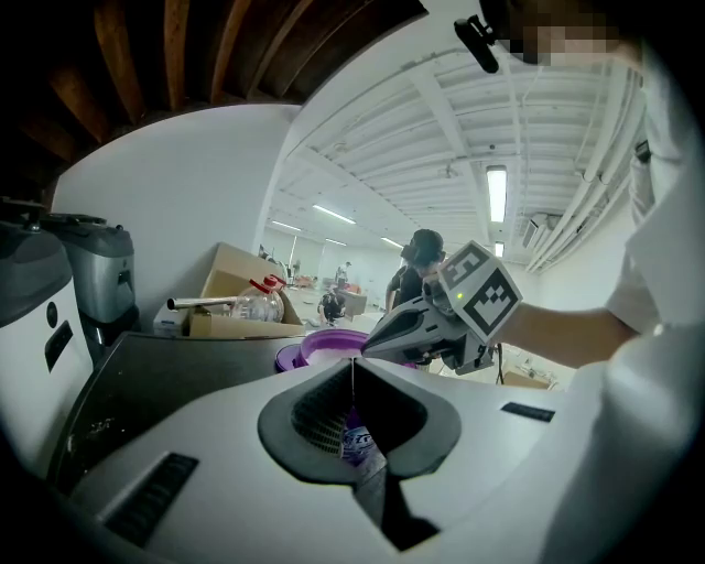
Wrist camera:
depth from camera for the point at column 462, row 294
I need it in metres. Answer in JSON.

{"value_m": 0.132}

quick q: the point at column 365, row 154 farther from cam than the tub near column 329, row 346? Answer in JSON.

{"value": true}

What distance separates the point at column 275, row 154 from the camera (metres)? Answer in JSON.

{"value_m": 1.164}

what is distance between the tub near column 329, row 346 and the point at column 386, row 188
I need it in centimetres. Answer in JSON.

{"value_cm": 303.0}

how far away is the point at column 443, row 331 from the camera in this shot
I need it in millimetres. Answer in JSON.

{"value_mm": 155}

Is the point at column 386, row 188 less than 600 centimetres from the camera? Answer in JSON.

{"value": true}

